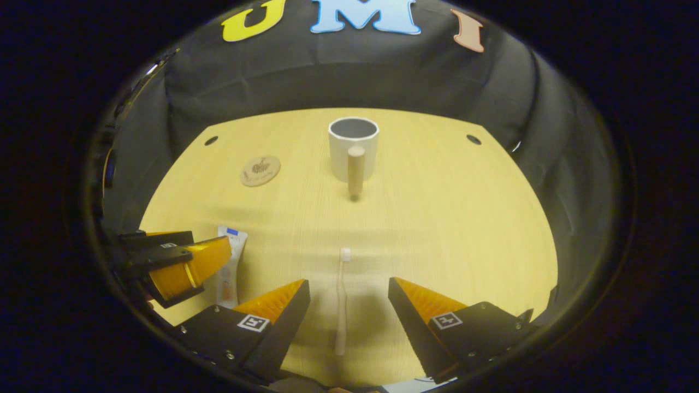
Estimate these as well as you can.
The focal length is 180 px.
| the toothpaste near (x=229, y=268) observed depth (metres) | 0.189 |
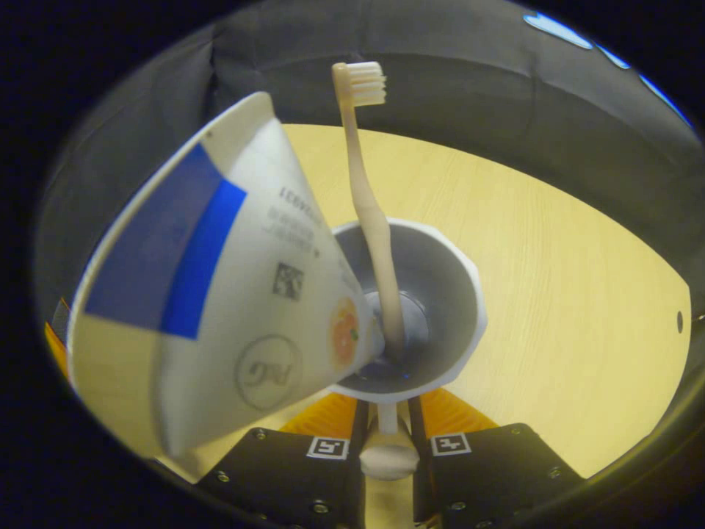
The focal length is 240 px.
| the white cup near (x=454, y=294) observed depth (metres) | 0.101 |
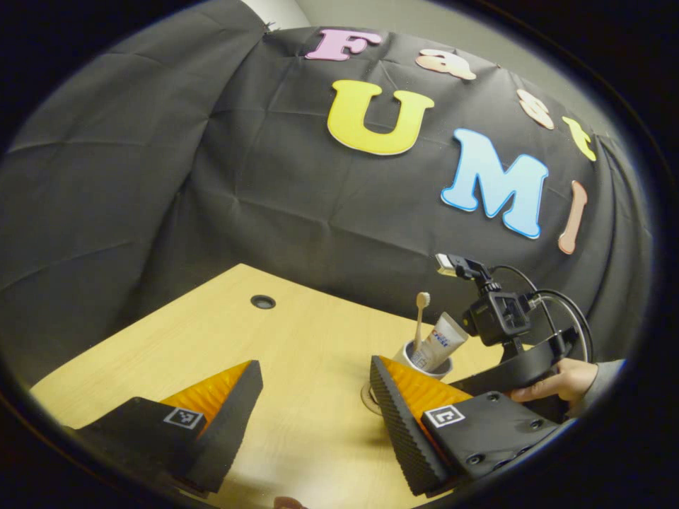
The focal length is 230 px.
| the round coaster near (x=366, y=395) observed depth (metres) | 0.301 |
